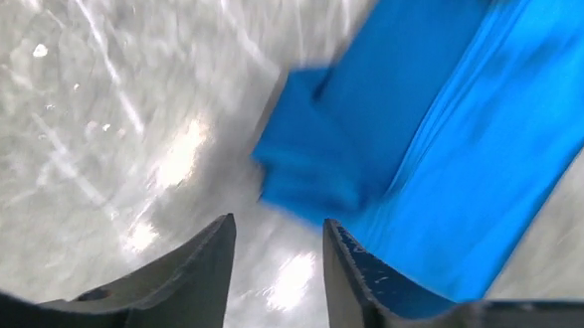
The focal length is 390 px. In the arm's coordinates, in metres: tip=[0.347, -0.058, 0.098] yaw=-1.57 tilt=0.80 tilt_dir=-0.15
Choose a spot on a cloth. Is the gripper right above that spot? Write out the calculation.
Cloth: at (435, 139)
Going straight down, the gripper lands at: (263, 200)
Error right in the picture ≈ 0.108 m
Error up in the picture ≈ 0.036 m
Picture right, in the arm's axes = (cos(yaw), sin(yaw)) = (cos(-1.57), sin(-1.57)) = (0.001, -1.000)
Picture up, in the arm's axes = (-sin(yaw), cos(yaw)) = (1.000, 0.001)
Move = error right × picture right + error up × picture up = 0.108 × (0.001, -1.000) + 0.036 × (1.000, 0.001) = (0.036, -0.108) m
Target = tip + move = (0.347, -0.058) + (0.036, -0.108) = (0.383, -0.166) m
Length of the move = √(0.036² + (-0.108)²) = 0.114 m
Lined up (within 0.02 m)? 0.114 ≥ 0.02, so no
